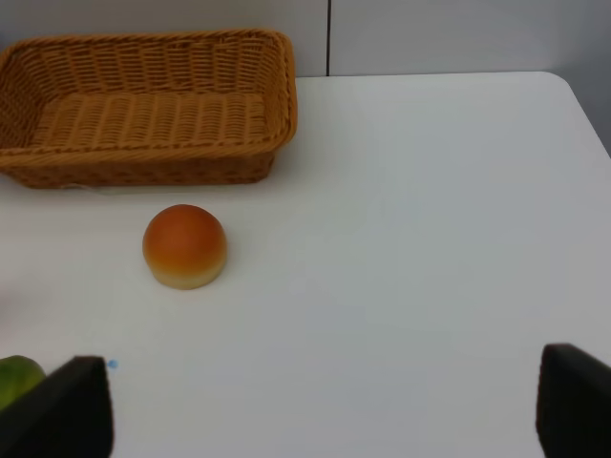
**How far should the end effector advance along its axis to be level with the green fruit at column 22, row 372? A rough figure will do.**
Around 21 cm forward.

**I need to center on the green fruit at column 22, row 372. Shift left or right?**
Left, judging by the image.

